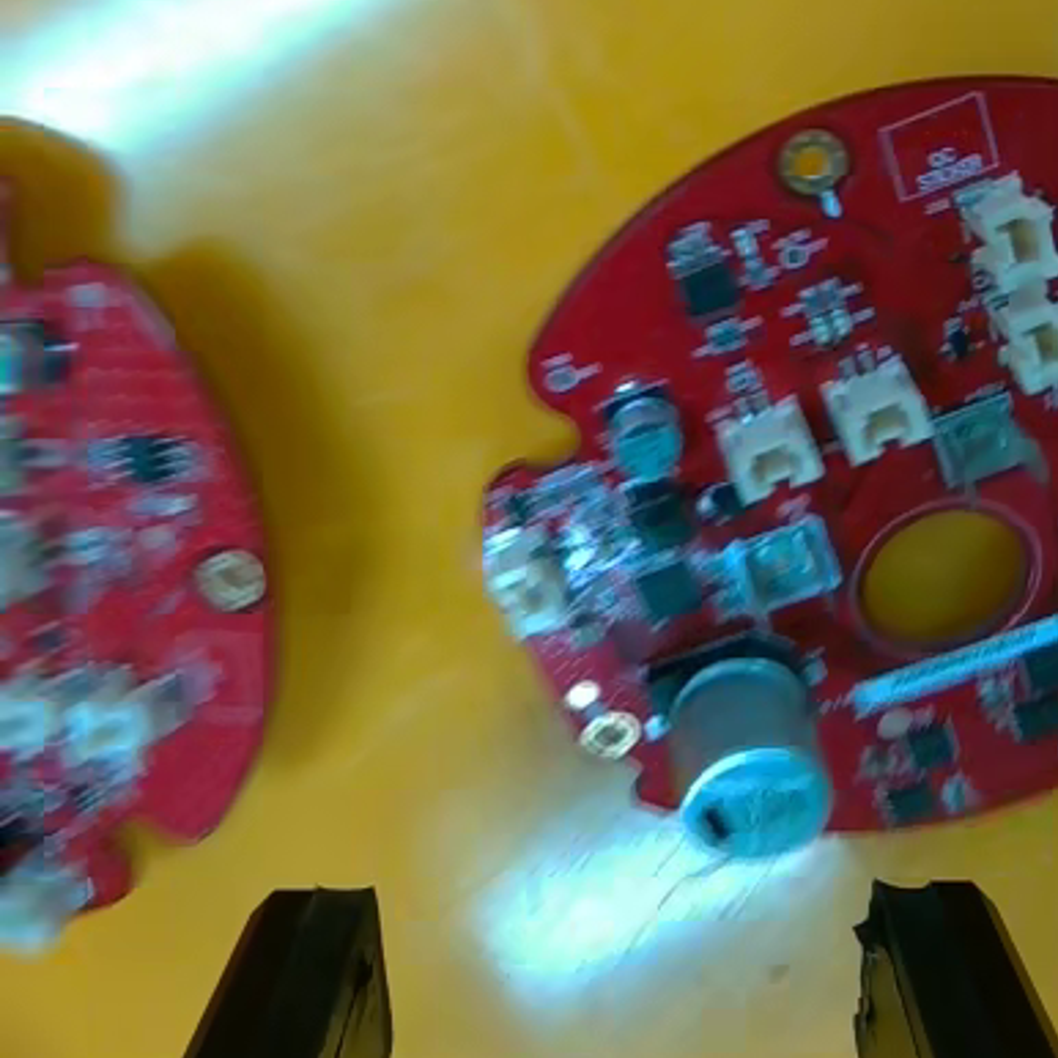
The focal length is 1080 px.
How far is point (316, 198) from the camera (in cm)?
11.3
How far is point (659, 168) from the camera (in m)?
0.112
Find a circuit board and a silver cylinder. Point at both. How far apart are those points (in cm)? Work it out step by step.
Circuit board: pixel (766, 374), depth ≈ 10.6 cm
Silver cylinder: pixel (746, 757), depth ≈ 10.7 cm
Difference in the image plane ≈ 3.8 cm
Depth difference = 10.7 − 10.6 = 0.1 cm
Distance = √(difference in the image plane² + depth difference²) = √(3.8² + 0.1²) = 3.8 cm
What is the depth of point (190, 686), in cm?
11.2
